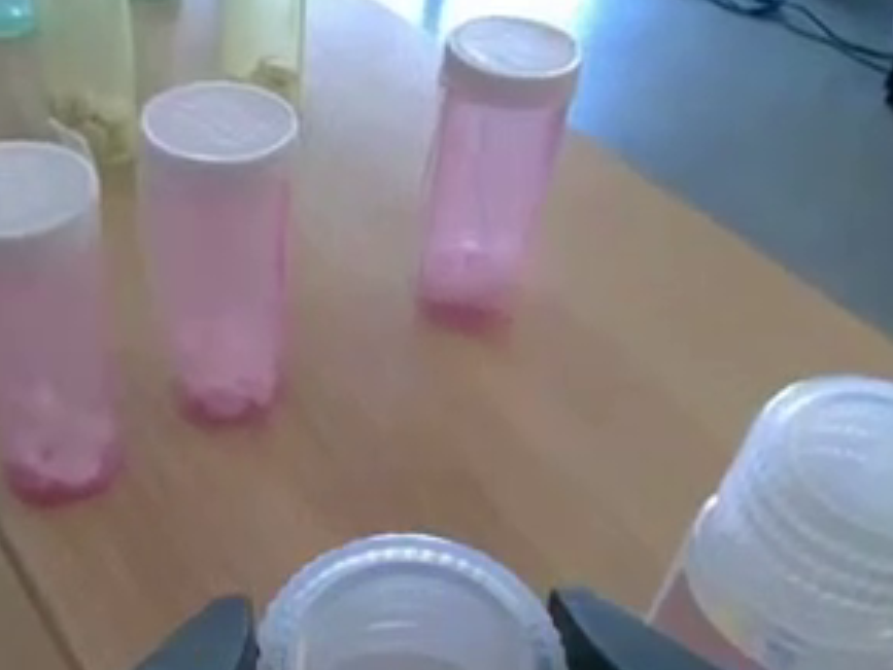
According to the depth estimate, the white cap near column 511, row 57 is 18.6cm from the camera.
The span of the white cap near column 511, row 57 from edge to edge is 2.5cm.
